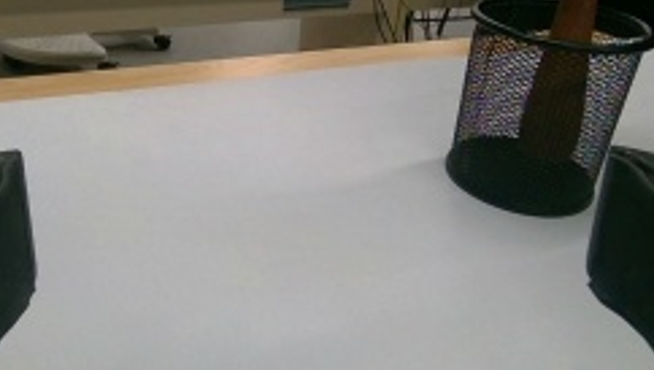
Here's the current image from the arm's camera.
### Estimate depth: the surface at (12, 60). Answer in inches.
71.1 inches

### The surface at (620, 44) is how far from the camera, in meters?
0.287 meters

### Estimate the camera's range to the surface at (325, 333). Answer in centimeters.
24.2 centimeters

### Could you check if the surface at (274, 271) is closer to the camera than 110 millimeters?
no

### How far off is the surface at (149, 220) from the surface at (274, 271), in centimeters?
7.1 centimeters

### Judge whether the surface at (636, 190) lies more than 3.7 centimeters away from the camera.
yes

